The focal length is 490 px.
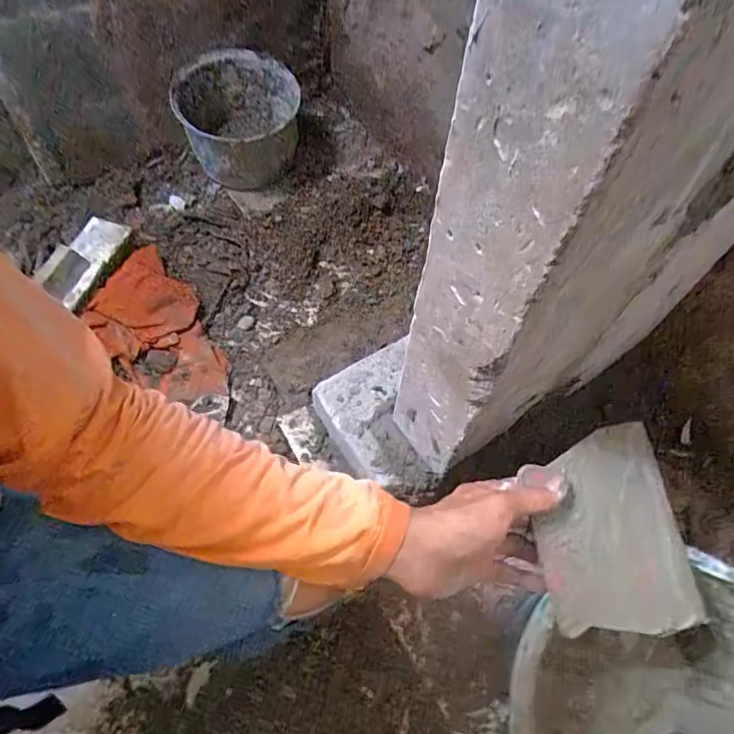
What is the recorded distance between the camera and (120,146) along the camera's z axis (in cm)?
97.5

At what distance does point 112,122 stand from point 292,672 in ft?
3.31

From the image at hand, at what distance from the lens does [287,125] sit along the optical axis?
1056mm

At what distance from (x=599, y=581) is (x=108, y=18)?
3.645ft

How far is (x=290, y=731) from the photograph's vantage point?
0.58 metres

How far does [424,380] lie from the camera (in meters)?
0.49

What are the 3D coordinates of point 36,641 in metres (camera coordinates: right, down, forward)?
(-0.245, 0.204, 0.363)

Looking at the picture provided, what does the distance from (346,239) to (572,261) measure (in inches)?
28.20

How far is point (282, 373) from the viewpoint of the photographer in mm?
792

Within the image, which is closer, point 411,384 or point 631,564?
point 631,564

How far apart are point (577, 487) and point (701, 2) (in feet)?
1.16

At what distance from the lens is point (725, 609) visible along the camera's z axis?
0.46 metres

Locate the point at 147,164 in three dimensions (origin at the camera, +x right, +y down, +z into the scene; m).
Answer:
(-0.449, -0.414, 1.002)

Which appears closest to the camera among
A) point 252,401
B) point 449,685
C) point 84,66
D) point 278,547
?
point 278,547

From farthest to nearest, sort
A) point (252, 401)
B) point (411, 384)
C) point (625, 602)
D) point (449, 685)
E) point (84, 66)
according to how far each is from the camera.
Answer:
point (84, 66)
point (252, 401)
point (449, 685)
point (411, 384)
point (625, 602)

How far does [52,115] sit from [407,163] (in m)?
0.70

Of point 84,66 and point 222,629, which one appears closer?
point 222,629

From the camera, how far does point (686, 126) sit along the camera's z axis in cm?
23.1

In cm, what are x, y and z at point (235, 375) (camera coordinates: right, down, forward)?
(-21.6, 1.5, 80.2)

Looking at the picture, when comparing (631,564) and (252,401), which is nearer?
(631,564)

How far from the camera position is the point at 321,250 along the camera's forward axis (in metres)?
0.94

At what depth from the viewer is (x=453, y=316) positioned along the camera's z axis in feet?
1.24

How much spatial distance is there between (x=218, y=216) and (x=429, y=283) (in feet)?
2.31
